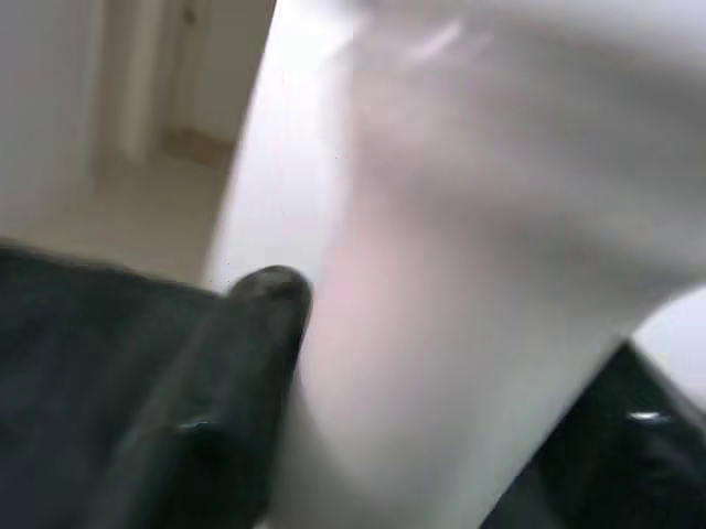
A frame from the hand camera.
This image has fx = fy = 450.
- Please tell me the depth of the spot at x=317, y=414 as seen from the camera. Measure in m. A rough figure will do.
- around 0.06 meters
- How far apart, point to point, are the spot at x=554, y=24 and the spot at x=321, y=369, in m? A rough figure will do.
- around 0.05 meters
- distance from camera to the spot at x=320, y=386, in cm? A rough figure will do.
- around 6 centimeters
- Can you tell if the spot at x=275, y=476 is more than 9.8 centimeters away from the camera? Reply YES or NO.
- NO
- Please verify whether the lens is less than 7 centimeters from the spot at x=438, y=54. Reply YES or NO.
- YES
